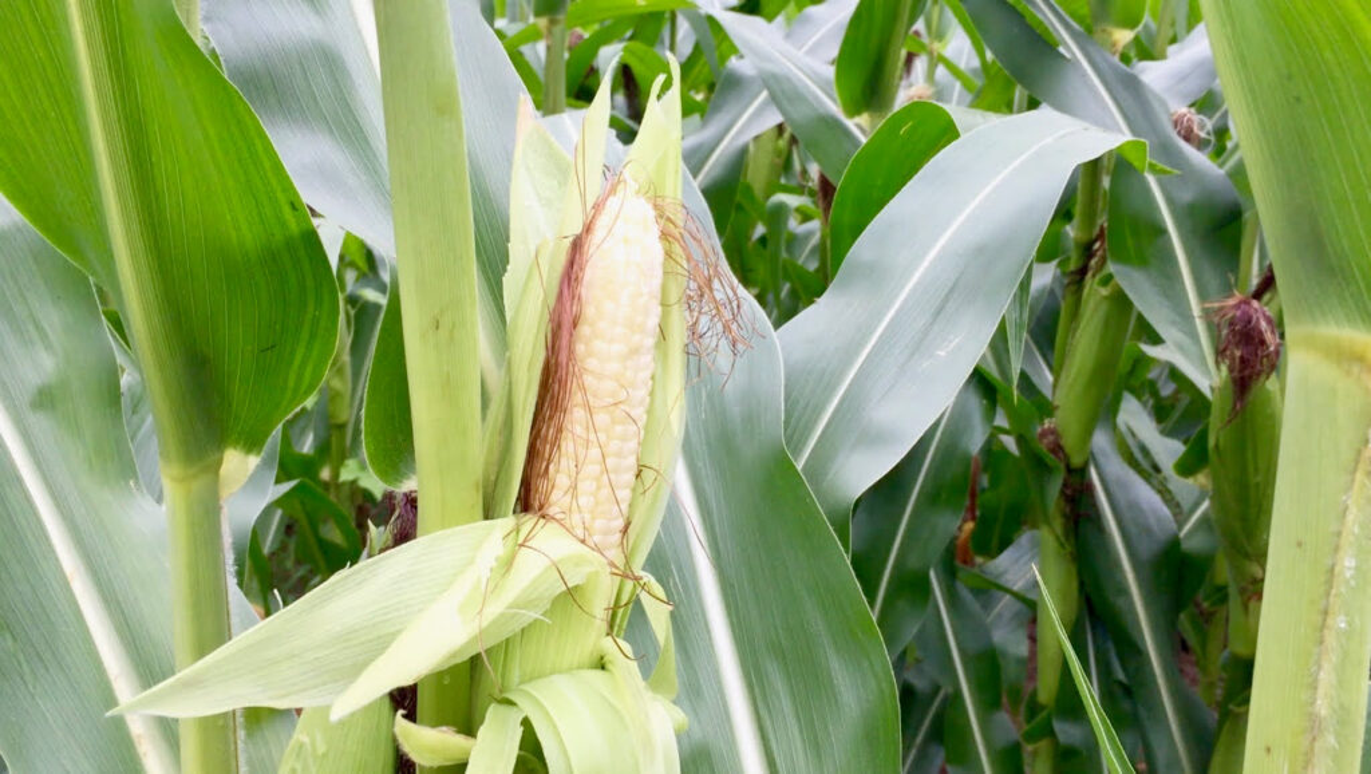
1. Kindly provide the distance between the spot at pixel [617, 356] and the broad green leaf @ [380, 624]. Answer in millimetres. Roughly is fine.
About 150 mm, straight-line.
2. The corn cob @ [597, 372] and the spot at pixel [40, 414]: distance? Answer in millimetres. Roughly is fine.
My estimate is 387 mm.
3. distance camera the corn cob
Answer in millimetres. Roughly is fine.
Roughly 648 mm from the viewpoint.
4. i need the depth for the broad green leaf @ [380, 624]
Answer in millimetres. Roughly is fine.
586 mm or so.
5. I'd like the distance from the camera to the spot at pixel [204, 82]. Answer in millimetres. Roughly is fine.
It's 670 mm away.
6. The spot at pixel [71, 200] is how far from the camera? Answer in millimetres. Roughly is fine.
Depth: 712 mm.
7. Next, the distance between the spot at pixel [204, 82] and the spot at pixel [71, 200]. Answer in millimetres. Roughly is fine.
Somewhere around 97 mm.
